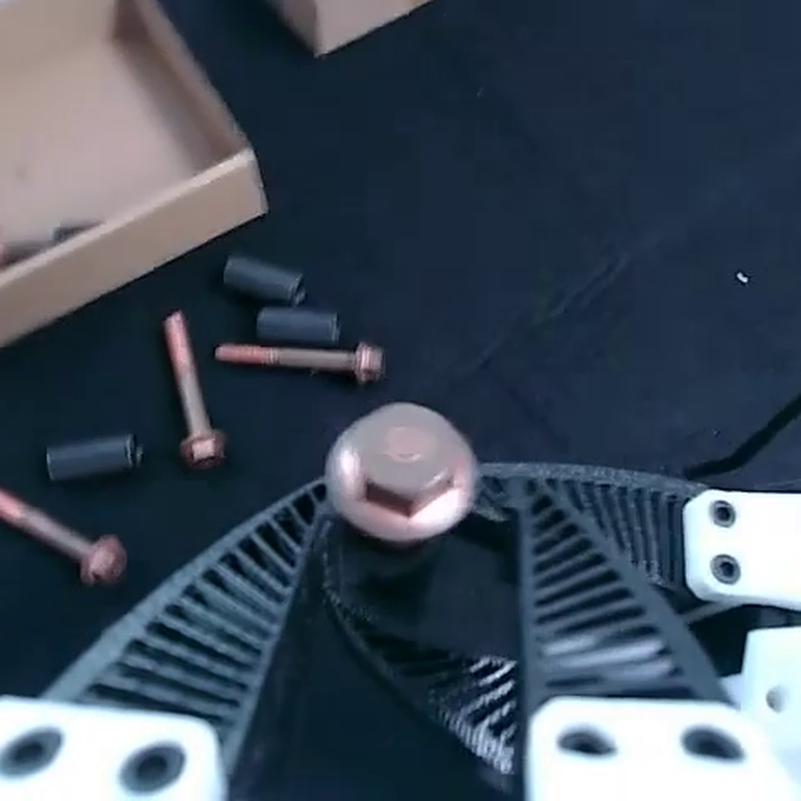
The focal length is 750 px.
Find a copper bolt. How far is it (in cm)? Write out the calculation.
Position in the image: (401, 473)
Opposite edges: (354, 524), (451, 426)
Span in pixels = √((451 - 354)² + (524 - 426)²) = 138 px
True span ≈ 2.3 cm
Distance from the camera = focal length × true span / span in pixels = 750 × 2.3 / 138 = 12.5 cm
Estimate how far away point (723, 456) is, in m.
0.33
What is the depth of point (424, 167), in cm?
40.2
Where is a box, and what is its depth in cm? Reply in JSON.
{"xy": [72, 167], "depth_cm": 38.9}
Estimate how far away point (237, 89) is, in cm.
42.7
